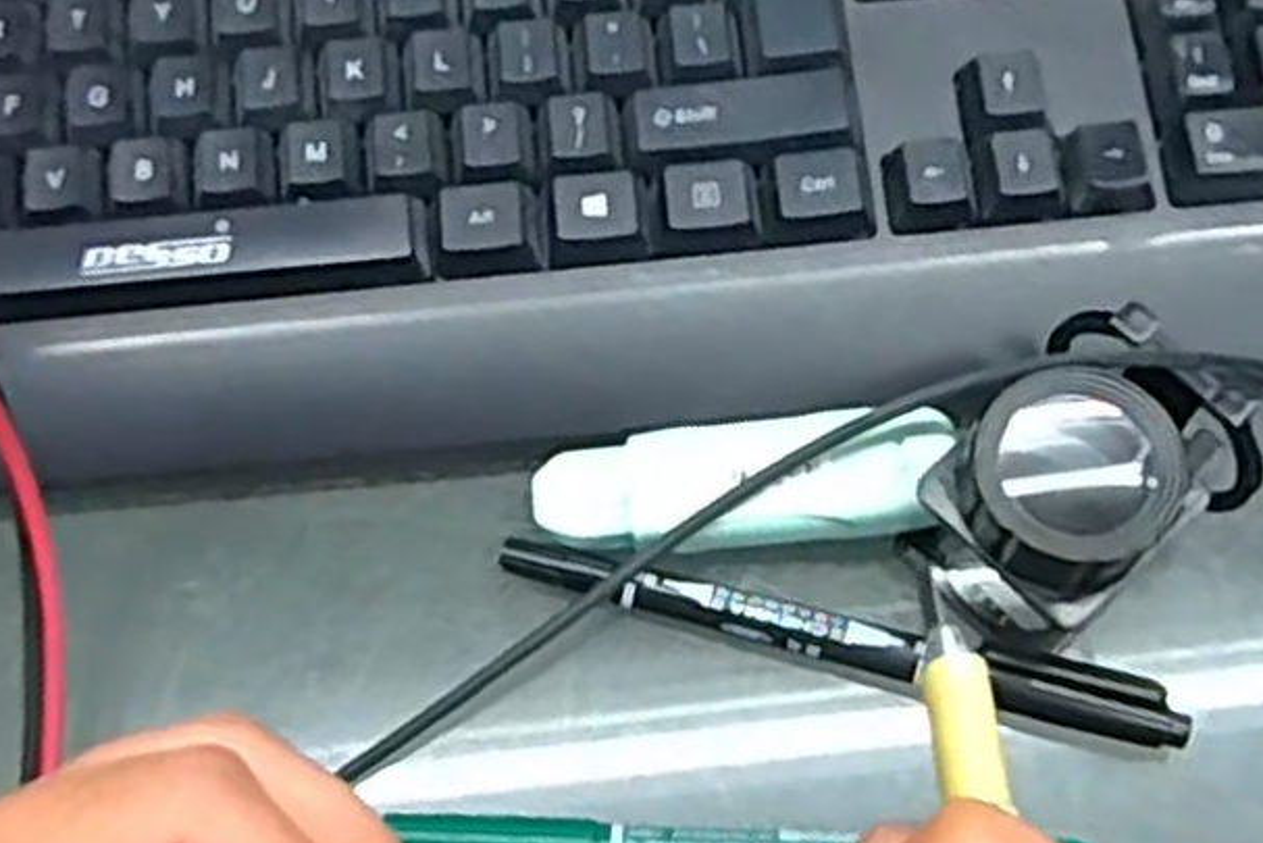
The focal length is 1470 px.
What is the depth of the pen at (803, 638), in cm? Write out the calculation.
Opposite edges: (502, 565), (1190, 725)
True span parallel to the image plane ≈ 14.4 cm
Span in the image = √((1190 - 502)² + (725 - 565)²) = 706 px
Distance from the camera = focal length × true span / span in the image = 1470 × 14.4 / 706 = 30.0 cm
